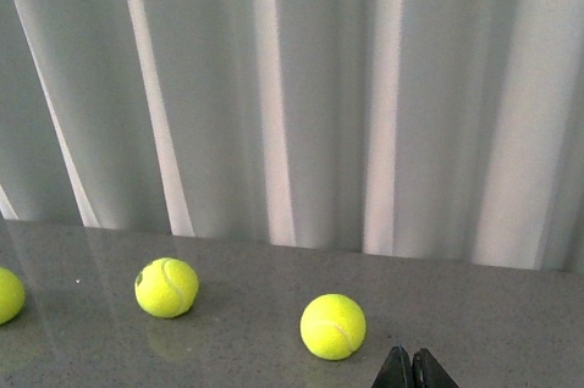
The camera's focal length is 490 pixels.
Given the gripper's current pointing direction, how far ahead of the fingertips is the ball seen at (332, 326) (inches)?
about 12.0 in
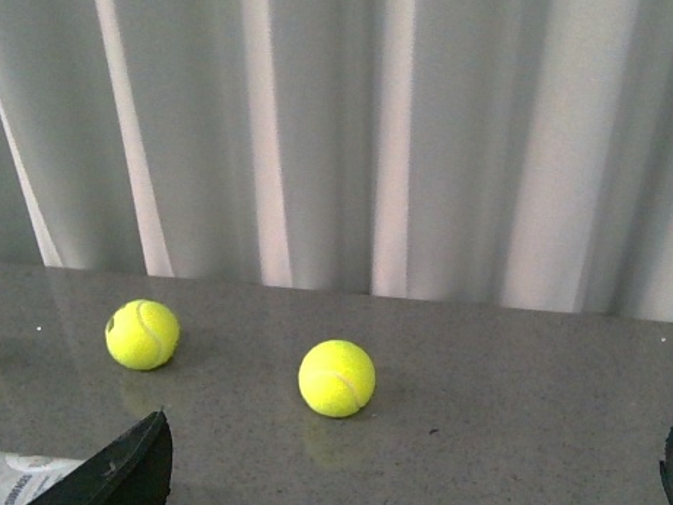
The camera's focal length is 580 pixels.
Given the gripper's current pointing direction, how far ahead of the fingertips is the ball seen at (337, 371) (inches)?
about 12.7 in
